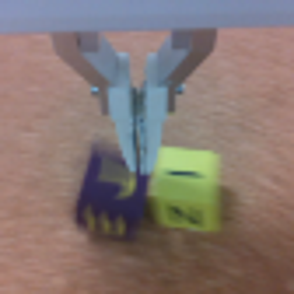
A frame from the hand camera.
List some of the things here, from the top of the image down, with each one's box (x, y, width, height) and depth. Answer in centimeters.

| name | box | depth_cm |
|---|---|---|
| purple cube | [77, 144, 70, 94] | 19.0 |
| yellow cube | [147, 147, 73, 84] | 20.0 |

